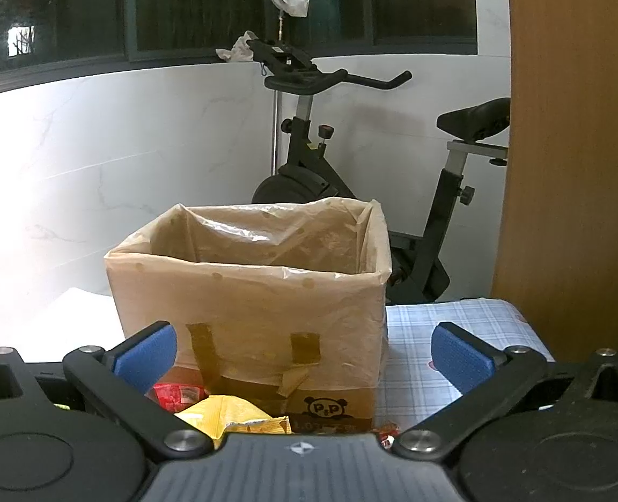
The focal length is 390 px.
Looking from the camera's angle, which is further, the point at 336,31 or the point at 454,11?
the point at 336,31

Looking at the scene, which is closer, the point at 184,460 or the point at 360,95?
the point at 184,460

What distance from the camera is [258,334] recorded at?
38.9 centimetres

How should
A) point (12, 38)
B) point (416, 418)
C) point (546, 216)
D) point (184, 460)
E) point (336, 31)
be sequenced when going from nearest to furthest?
point (184, 460) < point (416, 418) < point (546, 216) < point (12, 38) < point (336, 31)

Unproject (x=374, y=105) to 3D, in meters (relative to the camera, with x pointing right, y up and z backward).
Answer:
(0.245, 0.538, -1.418)

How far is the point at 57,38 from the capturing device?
3.525ft

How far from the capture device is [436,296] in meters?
1.259

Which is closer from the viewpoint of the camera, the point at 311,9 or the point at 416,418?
the point at 416,418

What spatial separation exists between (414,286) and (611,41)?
0.935 metres

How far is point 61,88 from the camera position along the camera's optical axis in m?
1.027

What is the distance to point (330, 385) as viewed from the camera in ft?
1.324

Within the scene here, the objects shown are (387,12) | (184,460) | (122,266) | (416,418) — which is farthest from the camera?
(387,12)

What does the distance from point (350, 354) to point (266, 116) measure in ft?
4.896

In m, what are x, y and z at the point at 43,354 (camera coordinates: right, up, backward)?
(-0.459, -0.188, -0.573)

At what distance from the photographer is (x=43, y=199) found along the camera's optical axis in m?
1.075

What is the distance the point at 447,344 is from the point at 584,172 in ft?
2.031

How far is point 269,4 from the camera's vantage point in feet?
5.338

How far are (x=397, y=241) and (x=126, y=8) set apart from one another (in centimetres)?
130.9

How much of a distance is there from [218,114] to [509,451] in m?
1.615

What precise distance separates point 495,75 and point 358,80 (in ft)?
1.657

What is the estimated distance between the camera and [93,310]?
71.7 centimetres

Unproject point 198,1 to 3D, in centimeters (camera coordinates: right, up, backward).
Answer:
(-47.2, 105.6, -142.9)

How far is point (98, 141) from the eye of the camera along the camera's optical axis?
1.175 metres
